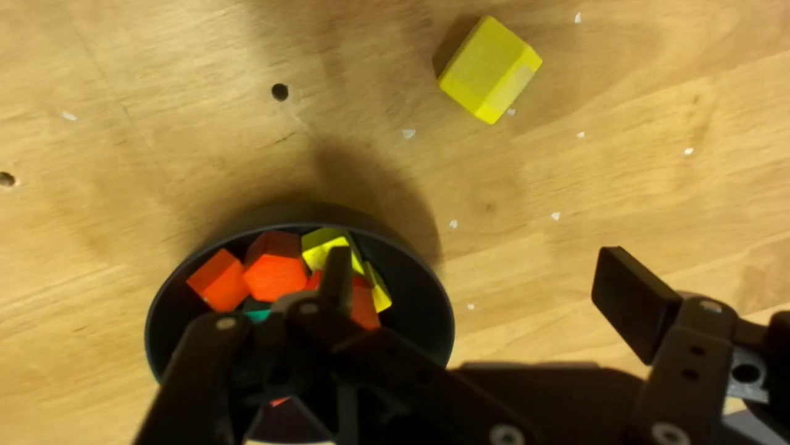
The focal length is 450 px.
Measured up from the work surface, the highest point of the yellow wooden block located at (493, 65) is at 3.5 centimetres.
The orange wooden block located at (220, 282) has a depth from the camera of 26.7 centimetres.
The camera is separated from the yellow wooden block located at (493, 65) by 22.5 centimetres.
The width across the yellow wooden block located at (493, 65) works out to 3.8 centimetres.
